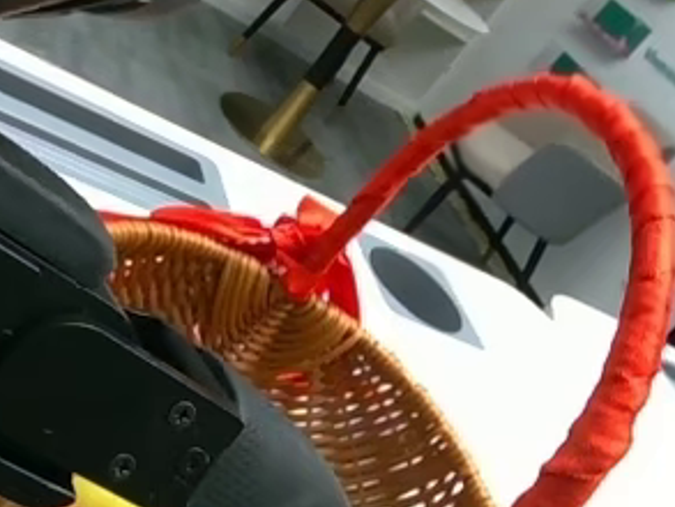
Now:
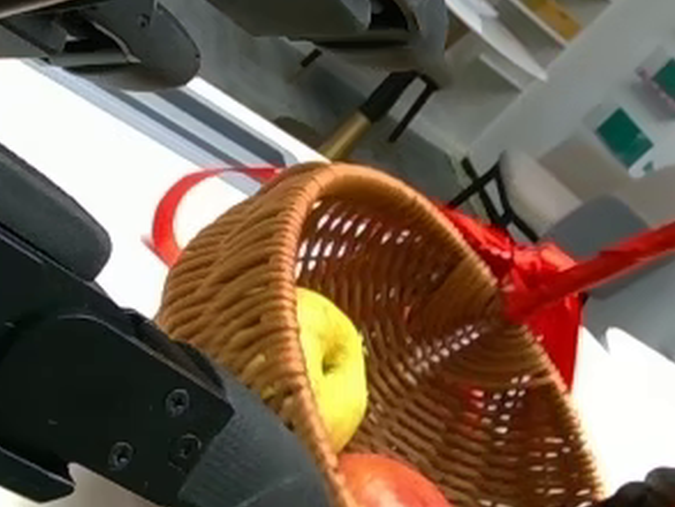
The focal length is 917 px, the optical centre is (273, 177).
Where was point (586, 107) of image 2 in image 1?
[531, 53]
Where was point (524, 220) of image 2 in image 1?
[476, 175]
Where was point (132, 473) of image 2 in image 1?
on the gripper
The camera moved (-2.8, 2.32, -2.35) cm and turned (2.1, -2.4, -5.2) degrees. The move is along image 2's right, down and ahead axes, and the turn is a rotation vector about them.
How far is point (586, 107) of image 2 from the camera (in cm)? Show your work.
In image 1: (531, 53)
Lens distortion: small
With the camera's turn undone = (531, 53) rotated by (-2.1, 2.4, 5.2) degrees = (581, 111)
Parallax in x = 581 - 586 = -5 px, too small to triangulate
Depth by eye ≈ 368.2 cm
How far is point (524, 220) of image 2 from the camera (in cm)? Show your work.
In image 1: (476, 175)
Lens distortion: small
With the camera's turn undone = (476, 175) rotated by (-2.1, 2.4, 5.2) degrees = (515, 229)
Parallax in x = 515 - 524 = -9 px, too small to triangulate
Depth by eye ≈ 291.5 cm
